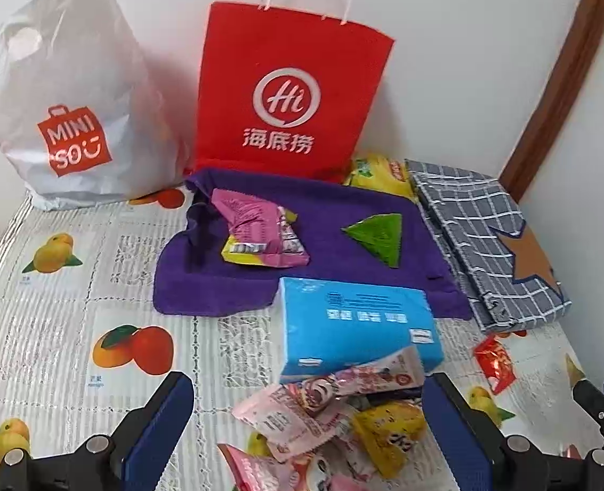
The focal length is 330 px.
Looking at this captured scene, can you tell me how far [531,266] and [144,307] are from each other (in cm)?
60.5

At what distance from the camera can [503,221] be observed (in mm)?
548

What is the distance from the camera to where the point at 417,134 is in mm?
601

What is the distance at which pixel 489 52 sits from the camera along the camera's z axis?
1.581 ft

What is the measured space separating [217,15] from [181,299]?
32.0 centimetres

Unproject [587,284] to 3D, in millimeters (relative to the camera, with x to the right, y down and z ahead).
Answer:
(593, 55, 485)

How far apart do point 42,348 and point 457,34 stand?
2.473 feet

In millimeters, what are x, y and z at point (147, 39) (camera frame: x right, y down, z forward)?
(-232, -323, 388)

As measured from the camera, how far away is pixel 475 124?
1.962ft

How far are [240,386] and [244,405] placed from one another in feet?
0.07

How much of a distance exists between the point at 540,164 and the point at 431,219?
408mm

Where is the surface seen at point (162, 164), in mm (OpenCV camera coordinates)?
(-192, -116, 417)

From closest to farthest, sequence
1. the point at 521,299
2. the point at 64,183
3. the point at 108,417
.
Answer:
1. the point at 108,417
2. the point at 64,183
3. the point at 521,299

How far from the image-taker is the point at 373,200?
50.5 centimetres

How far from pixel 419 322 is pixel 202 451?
23.0cm

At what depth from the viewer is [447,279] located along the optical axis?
0.40 m

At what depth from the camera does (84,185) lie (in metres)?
0.36

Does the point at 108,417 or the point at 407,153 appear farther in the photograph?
the point at 407,153

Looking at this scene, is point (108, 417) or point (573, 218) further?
point (573, 218)

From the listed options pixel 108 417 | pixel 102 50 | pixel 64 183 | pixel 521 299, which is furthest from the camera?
pixel 521 299

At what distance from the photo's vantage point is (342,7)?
41.6 centimetres

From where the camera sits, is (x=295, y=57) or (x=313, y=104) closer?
(x=295, y=57)

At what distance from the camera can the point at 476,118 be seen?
589mm
